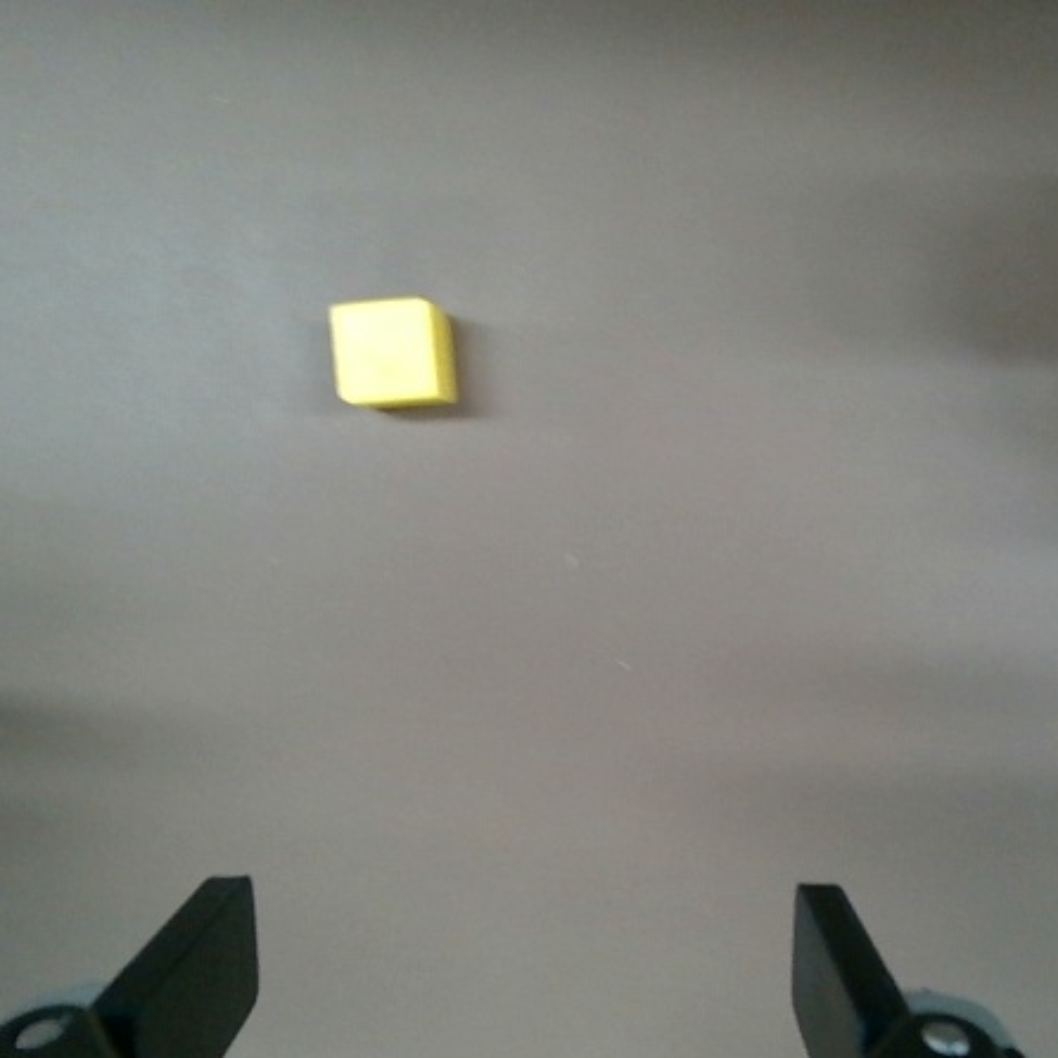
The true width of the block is 6.0 cm.
